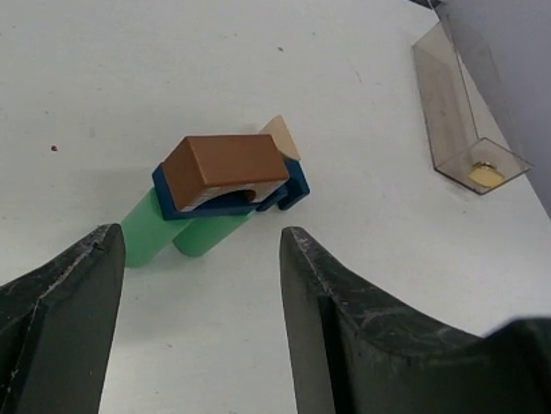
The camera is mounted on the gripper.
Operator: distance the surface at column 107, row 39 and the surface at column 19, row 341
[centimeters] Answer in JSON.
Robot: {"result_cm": 37.6}
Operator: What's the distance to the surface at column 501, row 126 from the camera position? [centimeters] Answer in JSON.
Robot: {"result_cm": 81.0}
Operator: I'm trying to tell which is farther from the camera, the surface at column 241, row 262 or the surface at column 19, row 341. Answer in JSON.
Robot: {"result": "surface at column 241, row 262"}
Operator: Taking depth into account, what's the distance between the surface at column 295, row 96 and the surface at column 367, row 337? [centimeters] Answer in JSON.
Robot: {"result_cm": 46.4}
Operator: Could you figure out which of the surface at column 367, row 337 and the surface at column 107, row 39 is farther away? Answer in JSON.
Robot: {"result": "surface at column 107, row 39"}
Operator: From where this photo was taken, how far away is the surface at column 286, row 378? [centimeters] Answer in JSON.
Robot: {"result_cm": 36.2}
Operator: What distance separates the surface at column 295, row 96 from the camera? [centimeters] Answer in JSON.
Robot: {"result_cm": 51.9}
